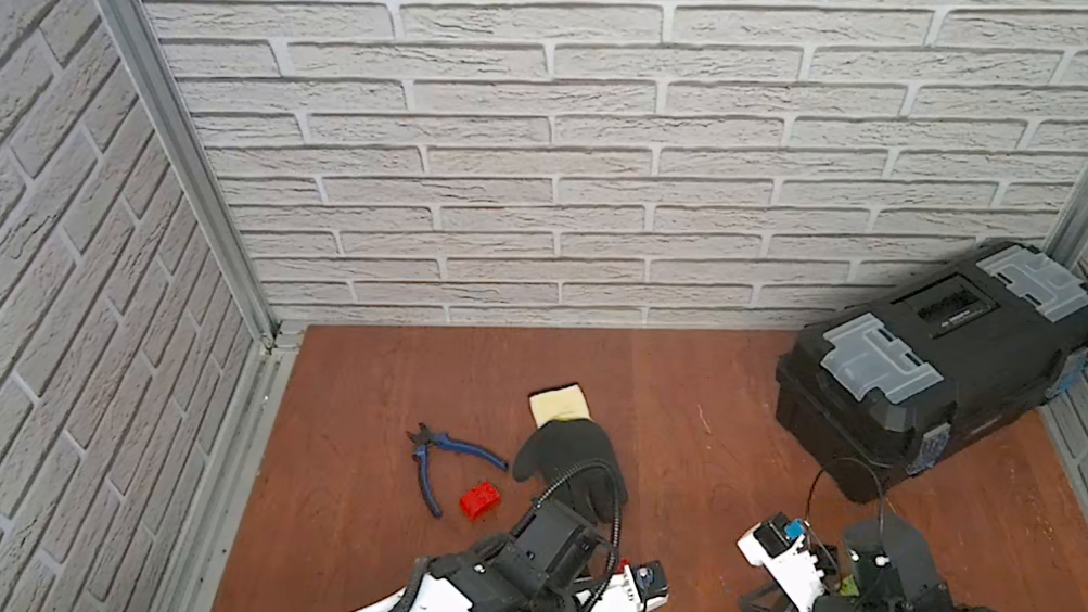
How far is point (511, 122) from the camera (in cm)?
100.4
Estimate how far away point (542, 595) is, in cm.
70.9
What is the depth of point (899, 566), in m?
0.645
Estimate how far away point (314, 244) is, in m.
1.153
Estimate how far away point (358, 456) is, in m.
1.082
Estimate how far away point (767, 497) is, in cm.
104.4
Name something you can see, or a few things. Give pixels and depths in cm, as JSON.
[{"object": "red curved lego brick", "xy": [483, 498], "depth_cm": 101.4}, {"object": "black plastic toolbox", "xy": [882, 389], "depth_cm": 92.5}, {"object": "blue handled pliers", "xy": [424, 441], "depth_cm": 107.5}]
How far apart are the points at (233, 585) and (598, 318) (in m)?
0.645
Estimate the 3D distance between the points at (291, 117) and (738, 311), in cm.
69.6
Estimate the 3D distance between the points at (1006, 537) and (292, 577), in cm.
90.2
